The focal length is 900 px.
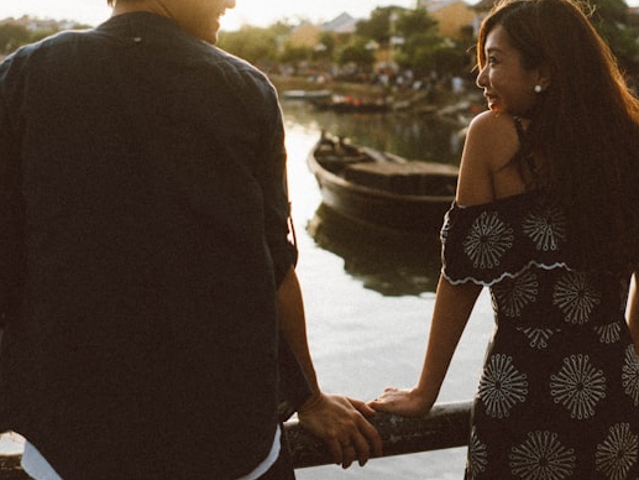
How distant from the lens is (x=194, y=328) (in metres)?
1.03

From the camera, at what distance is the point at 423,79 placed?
57046mm

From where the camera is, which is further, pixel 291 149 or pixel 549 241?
pixel 291 149

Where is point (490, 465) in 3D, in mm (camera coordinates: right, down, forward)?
(266, 349, 1428)

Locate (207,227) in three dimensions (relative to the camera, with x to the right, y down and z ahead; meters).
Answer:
(-0.13, -0.02, 1.02)

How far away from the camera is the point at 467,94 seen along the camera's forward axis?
5068 centimetres

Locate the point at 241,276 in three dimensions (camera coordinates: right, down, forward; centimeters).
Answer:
(-9, 4, 106)

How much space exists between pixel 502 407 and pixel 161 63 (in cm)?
76

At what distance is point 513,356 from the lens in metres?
1.42

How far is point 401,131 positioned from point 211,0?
4270 cm

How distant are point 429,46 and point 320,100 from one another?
9477 mm

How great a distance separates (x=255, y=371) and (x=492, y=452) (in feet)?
1.69

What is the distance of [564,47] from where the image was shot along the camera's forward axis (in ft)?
4.60

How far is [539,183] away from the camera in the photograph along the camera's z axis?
4.60 ft

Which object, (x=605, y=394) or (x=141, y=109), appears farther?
(x=605, y=394)

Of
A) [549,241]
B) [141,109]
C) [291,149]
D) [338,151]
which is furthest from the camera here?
[291,149]

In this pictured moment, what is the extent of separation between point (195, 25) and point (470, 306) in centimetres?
64

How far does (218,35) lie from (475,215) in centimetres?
50

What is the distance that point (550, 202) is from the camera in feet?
4.60

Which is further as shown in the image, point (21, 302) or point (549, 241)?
point (549, 241)

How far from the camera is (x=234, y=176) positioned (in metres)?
1.05

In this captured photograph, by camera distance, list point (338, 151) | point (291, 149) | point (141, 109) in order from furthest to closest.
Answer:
point (291, 149), point (338, 151), point (141, 109)

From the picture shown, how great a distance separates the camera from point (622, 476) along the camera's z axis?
145 centimetres
